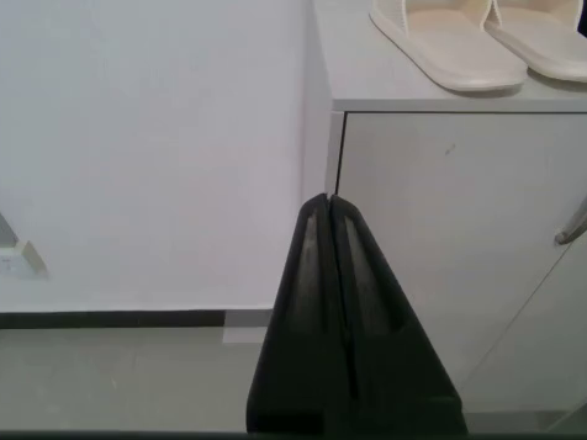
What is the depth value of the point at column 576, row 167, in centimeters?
That's 30.6 cm.
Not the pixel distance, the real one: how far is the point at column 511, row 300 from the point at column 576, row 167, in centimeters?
About 18.0 cm, straight-line.
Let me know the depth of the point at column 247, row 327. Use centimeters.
Around 89.5 cm.
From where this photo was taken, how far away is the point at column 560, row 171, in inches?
Roughly 12.1 in.
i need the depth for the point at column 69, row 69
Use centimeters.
About 50.3 cm.
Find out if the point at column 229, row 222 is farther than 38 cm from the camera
Yes
